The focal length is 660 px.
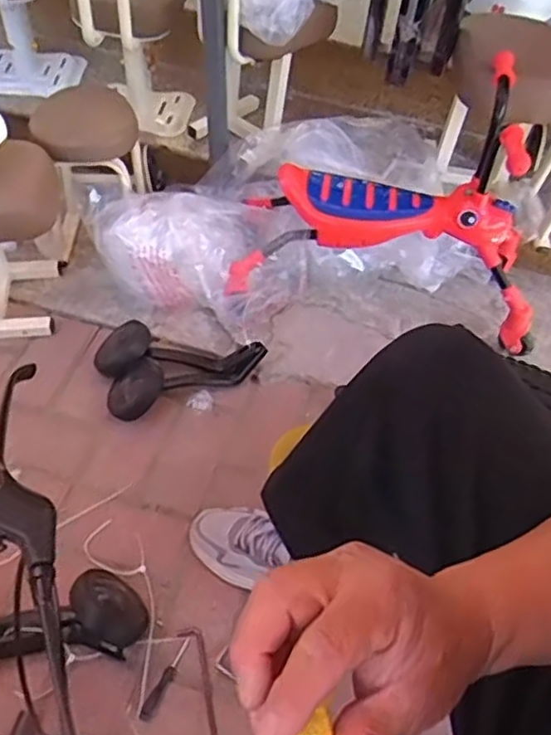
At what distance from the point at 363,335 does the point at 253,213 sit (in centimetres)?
30.0

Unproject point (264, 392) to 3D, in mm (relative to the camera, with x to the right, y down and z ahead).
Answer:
(-19, 43, 1152)

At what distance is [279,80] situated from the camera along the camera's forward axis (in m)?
1.234

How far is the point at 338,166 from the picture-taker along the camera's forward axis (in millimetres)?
1214

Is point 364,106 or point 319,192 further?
point 364,106

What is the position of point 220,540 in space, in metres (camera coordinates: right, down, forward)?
(-0.076, 0.239, 0.934)

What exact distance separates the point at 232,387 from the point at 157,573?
0.332 m

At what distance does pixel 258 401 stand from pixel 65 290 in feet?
1.404

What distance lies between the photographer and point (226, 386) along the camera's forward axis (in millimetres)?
1136

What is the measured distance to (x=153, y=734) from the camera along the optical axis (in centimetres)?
82.7

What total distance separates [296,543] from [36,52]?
48.46 inches

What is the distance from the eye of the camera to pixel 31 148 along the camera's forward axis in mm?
1032

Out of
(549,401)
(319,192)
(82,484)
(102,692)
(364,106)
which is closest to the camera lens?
(549,401)

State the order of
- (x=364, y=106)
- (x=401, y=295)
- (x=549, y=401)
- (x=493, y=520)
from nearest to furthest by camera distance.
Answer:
1. (x=493, y=520)
2. (x=549, y=401)
3. (x=401, y=295)
4. (x=364, y=106)

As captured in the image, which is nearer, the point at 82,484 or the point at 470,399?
the point at 470,399

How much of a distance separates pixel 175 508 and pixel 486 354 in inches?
22.40

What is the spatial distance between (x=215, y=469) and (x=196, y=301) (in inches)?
12.47

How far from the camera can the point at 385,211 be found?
1149 millimetres

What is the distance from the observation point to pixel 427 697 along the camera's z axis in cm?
30.9

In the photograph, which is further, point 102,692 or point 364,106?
point 364,106

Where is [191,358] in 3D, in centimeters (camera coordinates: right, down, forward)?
(-14.6, -1.6, 114.9)

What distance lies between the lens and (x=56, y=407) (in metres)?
1.064

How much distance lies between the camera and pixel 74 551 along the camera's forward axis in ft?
3.153
